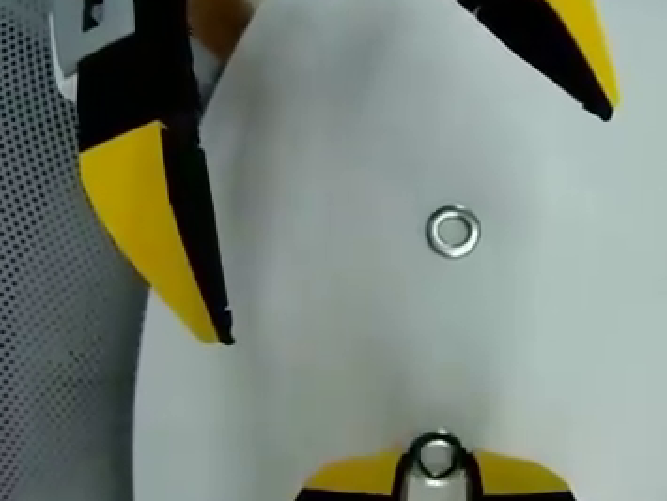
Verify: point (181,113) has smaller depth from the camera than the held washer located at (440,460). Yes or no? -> Yes
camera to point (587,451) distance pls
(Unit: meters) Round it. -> ~0.10 meters
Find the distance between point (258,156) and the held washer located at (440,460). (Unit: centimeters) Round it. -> ~14 centimeters
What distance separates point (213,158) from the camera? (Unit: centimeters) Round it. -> ~17 centimeters
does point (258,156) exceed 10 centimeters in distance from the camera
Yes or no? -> Yes
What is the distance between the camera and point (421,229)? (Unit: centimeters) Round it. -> ~14 centimeters
